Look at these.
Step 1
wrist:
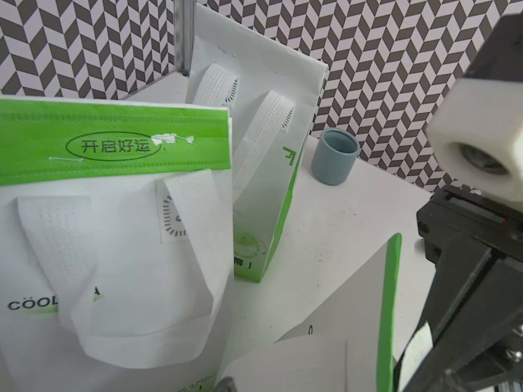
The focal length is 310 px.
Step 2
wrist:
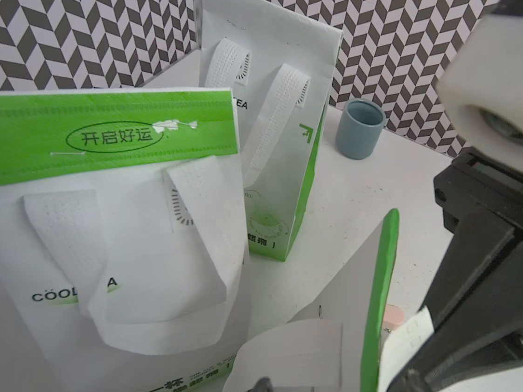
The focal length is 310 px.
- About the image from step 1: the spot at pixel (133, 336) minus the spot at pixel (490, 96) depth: 12cm
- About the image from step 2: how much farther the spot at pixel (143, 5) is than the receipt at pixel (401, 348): 45cm
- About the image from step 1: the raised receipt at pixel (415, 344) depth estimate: 11cm
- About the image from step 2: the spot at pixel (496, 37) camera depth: 6cm
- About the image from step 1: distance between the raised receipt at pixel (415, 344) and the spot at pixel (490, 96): 9cm
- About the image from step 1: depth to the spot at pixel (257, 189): 33cm
